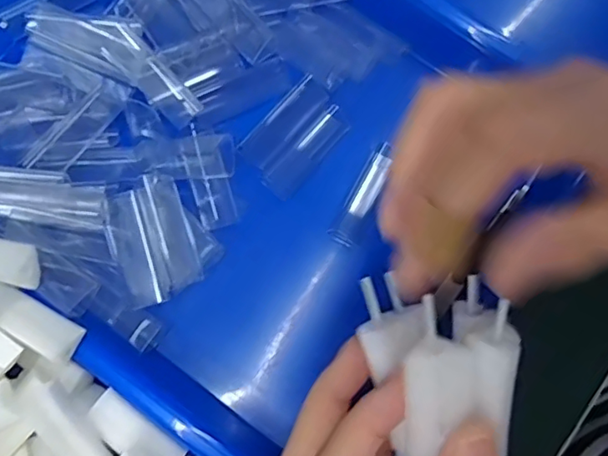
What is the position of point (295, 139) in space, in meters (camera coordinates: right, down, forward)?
(-0.005, -0.048, 0.302)

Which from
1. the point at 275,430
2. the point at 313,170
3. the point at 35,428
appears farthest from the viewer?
the point at 313,170

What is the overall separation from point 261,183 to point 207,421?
12.2cm

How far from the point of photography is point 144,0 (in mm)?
299

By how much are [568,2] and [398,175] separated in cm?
20.3

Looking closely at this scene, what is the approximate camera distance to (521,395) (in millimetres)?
341

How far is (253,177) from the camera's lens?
0.295m

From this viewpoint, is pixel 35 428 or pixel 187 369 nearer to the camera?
pixel 35 428

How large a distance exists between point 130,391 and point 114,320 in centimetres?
4.3

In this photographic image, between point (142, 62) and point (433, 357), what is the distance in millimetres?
213

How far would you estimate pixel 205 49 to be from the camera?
0.980ft

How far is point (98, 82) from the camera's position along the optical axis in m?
0.293

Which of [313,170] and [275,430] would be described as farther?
[313,170]

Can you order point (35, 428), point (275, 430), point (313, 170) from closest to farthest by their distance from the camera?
point (35, 428), point (275, 430), point (313, 170)

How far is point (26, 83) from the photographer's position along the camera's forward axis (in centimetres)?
29.4

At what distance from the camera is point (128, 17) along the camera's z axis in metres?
0.302

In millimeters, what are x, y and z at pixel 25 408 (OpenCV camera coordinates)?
(-115, 75, 230)

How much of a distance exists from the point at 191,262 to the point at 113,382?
65 mm

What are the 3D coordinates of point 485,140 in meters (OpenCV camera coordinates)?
(0.052, -0.025, 0.160)

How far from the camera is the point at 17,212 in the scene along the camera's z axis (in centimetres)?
26.4

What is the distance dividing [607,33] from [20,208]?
32.8 cm

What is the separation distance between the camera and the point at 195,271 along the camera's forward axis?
27.1 centimetres

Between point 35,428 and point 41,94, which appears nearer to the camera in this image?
point 35,428
